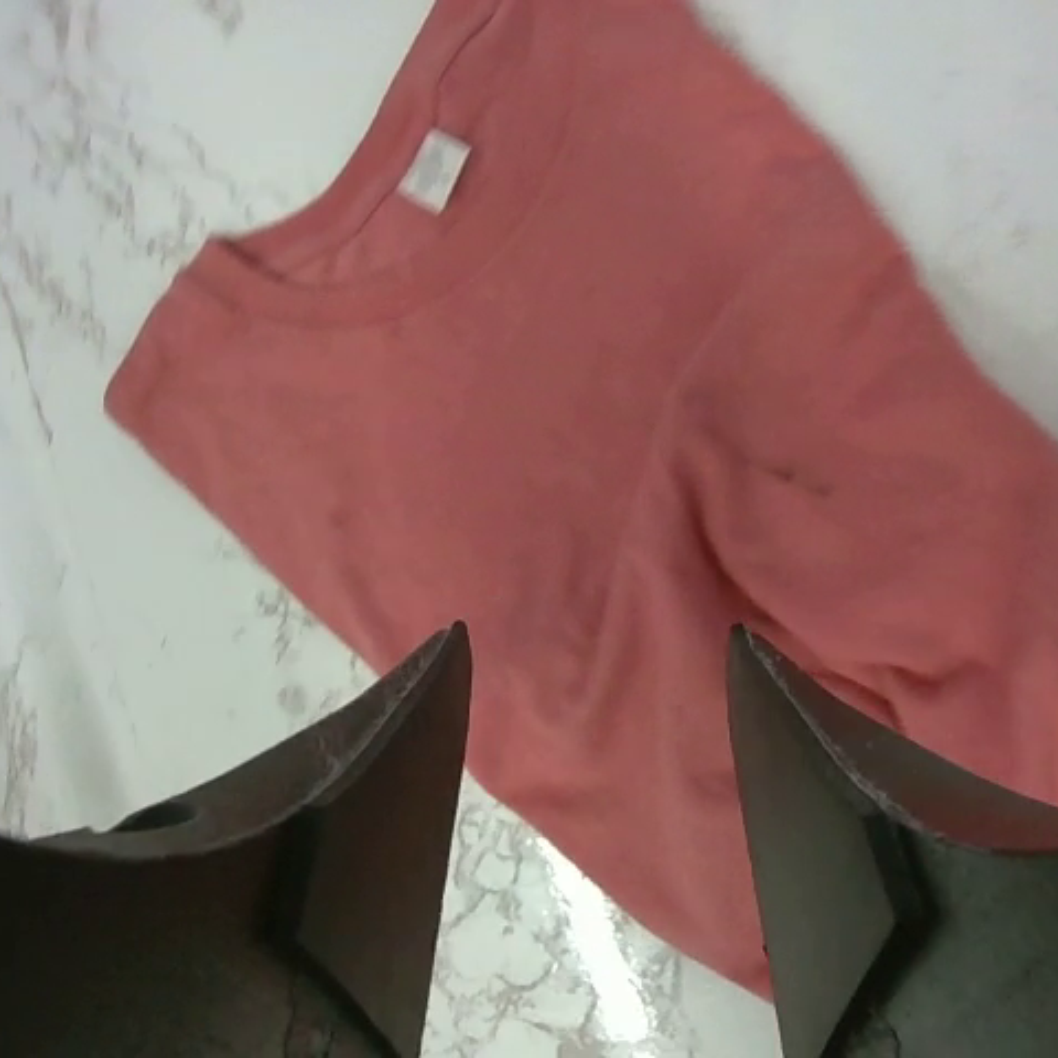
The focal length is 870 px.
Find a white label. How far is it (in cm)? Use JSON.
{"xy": [430, 177], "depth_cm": 34.7}
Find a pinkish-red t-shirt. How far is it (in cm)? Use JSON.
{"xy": [627, 402], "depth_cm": 32.7}
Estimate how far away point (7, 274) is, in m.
0.396
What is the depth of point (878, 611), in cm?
27.6
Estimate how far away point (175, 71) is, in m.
0.378
